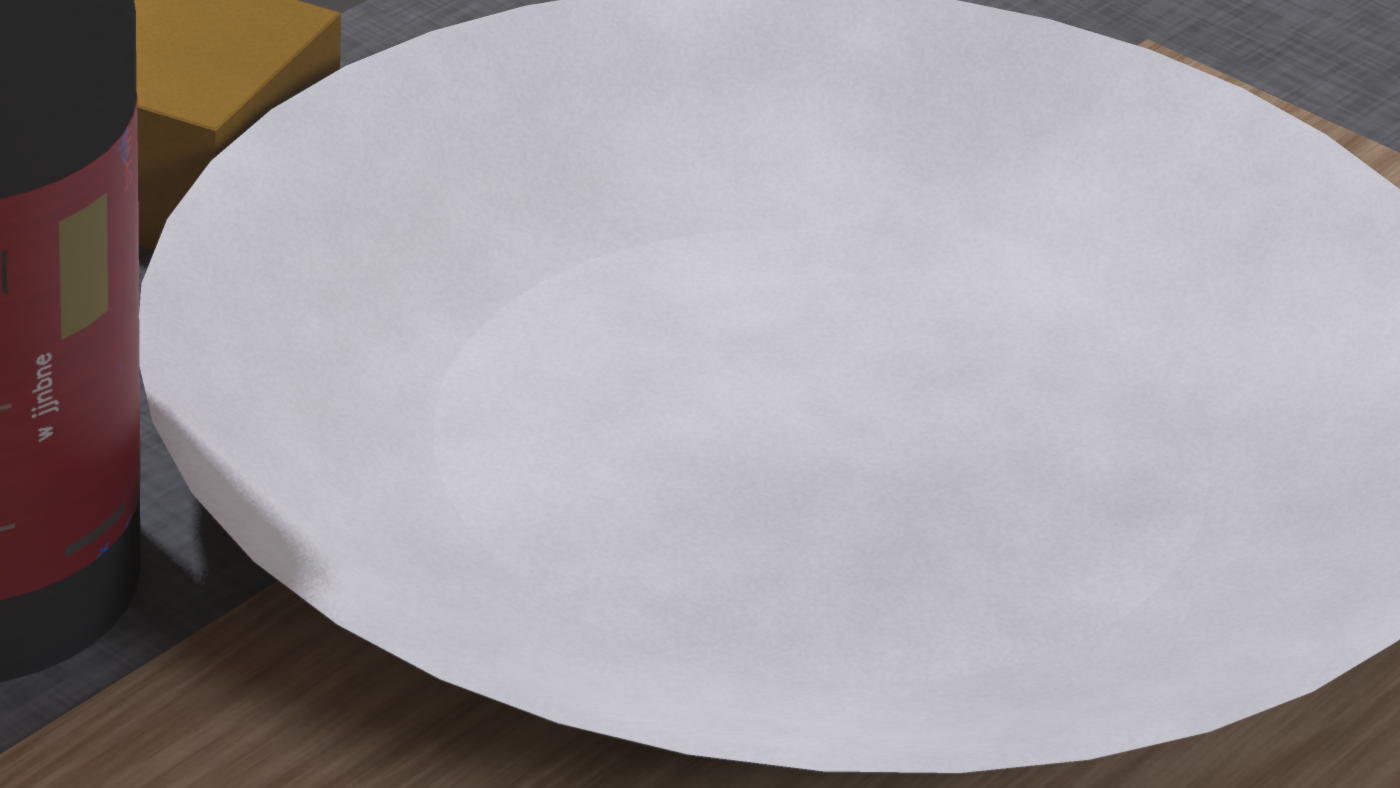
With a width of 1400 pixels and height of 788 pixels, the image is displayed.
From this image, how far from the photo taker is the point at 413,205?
765 mm

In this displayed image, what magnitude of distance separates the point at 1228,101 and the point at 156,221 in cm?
17.8

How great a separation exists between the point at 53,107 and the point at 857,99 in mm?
201

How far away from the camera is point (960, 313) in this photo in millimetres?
765

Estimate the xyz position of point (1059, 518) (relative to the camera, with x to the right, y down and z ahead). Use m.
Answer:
(0.055, 0.019, 0.721)

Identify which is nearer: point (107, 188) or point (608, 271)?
point (107, 188)

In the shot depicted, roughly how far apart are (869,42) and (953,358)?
2.86 inches

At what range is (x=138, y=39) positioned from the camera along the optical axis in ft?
2.55

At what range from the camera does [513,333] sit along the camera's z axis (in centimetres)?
75.2

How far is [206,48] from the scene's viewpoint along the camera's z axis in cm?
77.5

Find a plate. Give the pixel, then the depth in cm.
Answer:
[802, 378], 74.7 cm

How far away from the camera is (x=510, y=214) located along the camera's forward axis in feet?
2.53

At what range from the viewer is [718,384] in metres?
0.74

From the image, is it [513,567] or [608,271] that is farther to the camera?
[608,271]

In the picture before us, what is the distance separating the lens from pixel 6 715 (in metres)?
0.67

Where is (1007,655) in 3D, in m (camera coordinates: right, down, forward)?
(0.045, 0.038, 0.692)

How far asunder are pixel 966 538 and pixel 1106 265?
0.08 metres

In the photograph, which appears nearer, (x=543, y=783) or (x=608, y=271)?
(x=543, y=783)
